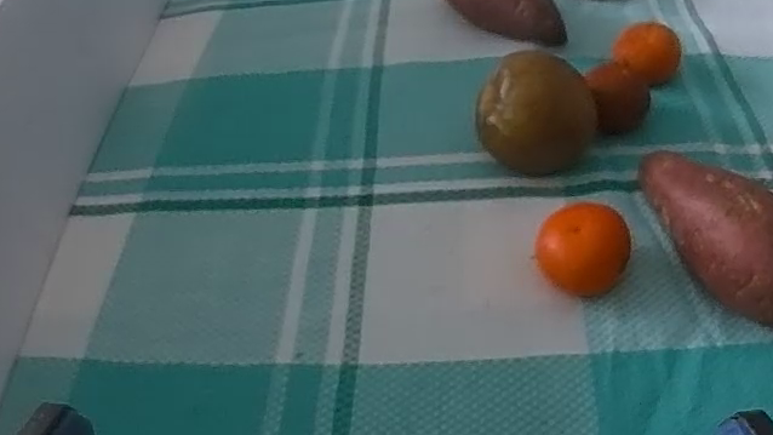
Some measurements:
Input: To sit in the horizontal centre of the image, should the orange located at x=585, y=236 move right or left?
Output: left
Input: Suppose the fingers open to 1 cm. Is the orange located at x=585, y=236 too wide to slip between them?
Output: yes
